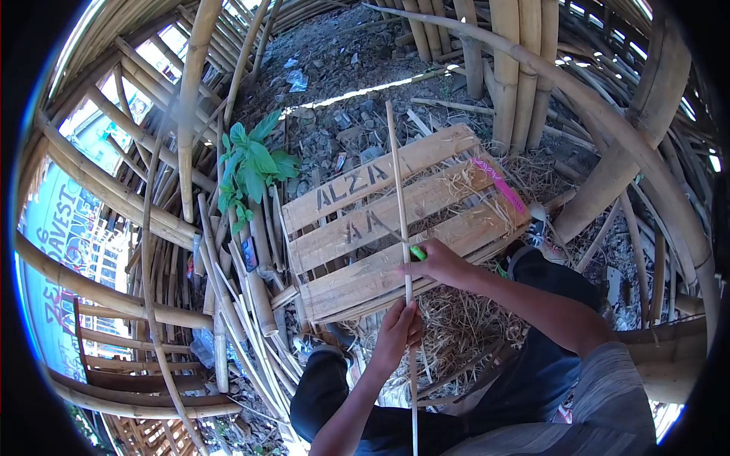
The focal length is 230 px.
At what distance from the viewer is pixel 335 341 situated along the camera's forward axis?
2.730ft

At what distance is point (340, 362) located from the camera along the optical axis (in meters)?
0.626

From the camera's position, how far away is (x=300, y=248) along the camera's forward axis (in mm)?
591

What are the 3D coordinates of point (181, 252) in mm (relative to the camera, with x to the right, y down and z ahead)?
(-1299, 193, 1177)

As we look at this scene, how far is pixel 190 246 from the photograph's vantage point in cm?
108.0

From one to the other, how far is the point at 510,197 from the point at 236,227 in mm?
1182

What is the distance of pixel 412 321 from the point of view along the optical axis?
356 millimetres

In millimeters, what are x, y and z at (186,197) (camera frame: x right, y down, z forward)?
(-915, -127, 863)

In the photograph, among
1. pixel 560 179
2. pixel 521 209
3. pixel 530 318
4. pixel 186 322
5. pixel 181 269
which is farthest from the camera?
pixel 181 269

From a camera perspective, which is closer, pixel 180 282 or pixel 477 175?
pixel 477 175

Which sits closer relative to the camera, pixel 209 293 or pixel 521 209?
pixel 521 209

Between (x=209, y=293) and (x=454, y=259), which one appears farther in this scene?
(x=209, y=293)

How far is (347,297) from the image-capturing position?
20.30 inches

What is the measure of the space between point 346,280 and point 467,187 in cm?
36.2

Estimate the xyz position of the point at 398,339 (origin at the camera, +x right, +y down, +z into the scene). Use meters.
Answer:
(0.037, 0.177, 0.325)

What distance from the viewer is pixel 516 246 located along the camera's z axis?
2.153 feet

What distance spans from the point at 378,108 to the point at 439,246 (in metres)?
1.184

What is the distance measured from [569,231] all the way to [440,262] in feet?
1.922

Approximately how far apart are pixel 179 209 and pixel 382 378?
1575mm

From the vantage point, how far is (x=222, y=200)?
1.054 m

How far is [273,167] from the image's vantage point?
3.124ft

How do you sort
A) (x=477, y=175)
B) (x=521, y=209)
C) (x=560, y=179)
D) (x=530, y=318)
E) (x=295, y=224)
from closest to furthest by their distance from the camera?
(x=530, y=318) → (x=521, y=209) → (x=477, y=175) → (x=295, y=224) → (x=560, y=179)

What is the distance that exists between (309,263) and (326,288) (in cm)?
8.0
